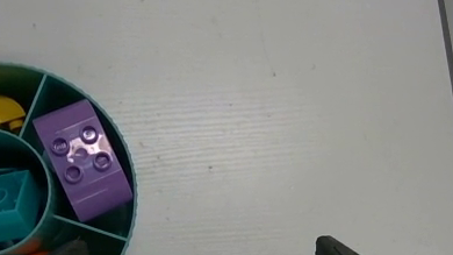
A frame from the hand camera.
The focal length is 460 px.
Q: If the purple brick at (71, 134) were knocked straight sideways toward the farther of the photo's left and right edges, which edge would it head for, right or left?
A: right
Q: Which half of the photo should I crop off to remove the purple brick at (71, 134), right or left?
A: left
